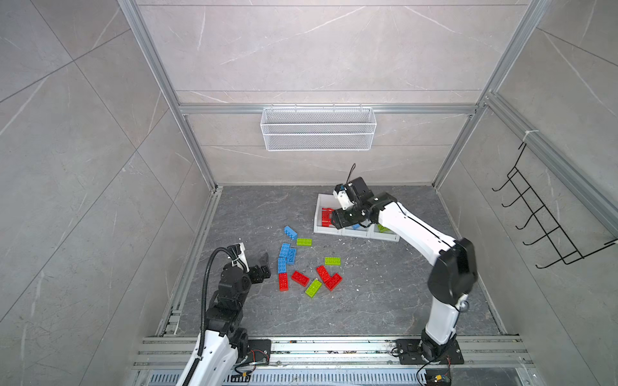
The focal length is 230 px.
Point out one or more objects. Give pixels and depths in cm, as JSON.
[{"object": "red lego brick small", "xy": [301, 279], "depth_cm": 89.1}, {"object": "black corrugated cable hose", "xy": [224, 248], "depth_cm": 62.6}, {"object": "red lego brick upright", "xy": [283, 279], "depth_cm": 89.4}, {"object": "red lego brick", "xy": [322, 271], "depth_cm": 91.1}, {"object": "blue lego brick", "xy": [292, 234], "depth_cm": 101.1}, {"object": "red lego brick", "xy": [333, 281], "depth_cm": 88.7}]
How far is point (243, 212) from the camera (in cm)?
112.5
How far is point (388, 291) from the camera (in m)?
0.882
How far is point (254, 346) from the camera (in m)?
0.756
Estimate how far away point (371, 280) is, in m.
0.907
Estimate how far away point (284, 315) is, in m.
0.830
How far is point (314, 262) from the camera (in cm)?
95.3
